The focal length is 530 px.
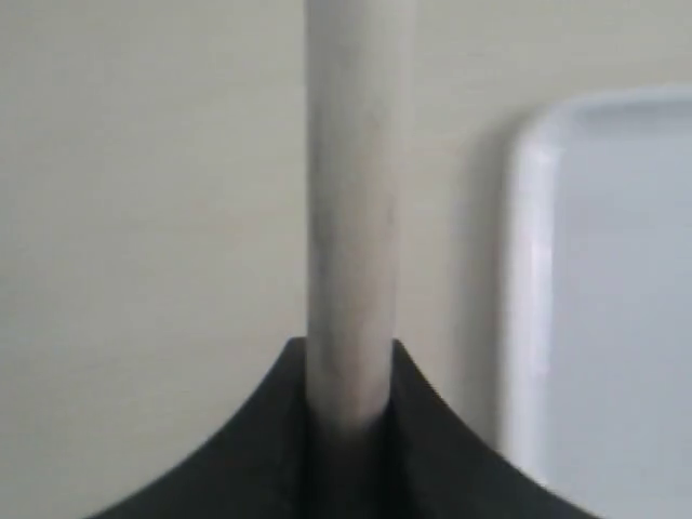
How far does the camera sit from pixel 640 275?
234 millimetres

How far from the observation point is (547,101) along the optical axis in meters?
0.253

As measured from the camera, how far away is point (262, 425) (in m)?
0.079

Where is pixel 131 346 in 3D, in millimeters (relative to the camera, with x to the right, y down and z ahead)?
(-110, 57, 276)

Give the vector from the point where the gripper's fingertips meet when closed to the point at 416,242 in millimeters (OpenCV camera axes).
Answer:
(33, -28, 137)

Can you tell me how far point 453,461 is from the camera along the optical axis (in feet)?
0.235

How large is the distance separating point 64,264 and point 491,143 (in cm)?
23.3

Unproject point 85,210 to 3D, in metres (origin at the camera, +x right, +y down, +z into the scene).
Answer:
(-0.142, -0.014, 0.295)

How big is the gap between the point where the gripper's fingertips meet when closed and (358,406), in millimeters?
38

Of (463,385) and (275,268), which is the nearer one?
(463,385)

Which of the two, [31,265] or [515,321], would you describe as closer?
[515,321]

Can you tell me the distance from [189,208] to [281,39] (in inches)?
4.08

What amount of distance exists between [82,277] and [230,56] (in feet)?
0.472

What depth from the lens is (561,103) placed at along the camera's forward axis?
249 millimetres

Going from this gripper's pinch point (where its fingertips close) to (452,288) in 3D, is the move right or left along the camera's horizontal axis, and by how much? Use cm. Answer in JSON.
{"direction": "right", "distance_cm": 4.9}

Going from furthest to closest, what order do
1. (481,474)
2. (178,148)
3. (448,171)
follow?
(178,148), (448,171), (481,474)

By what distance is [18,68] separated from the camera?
0.322 meters

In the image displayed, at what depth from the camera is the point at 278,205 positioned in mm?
273

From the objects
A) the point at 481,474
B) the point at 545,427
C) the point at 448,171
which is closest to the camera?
the point at 481,474

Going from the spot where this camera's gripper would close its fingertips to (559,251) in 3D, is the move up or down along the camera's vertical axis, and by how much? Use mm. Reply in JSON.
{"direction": "up", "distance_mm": 25}

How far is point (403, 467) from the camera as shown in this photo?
0.235 ft

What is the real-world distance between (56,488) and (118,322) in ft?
0.285

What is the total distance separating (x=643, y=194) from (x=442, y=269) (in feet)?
0.307

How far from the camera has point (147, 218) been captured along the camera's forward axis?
287mm

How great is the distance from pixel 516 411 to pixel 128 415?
0.188m

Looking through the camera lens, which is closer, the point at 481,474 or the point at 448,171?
the point at 481,474

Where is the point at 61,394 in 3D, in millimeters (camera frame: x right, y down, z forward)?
(-147, 82, 279)
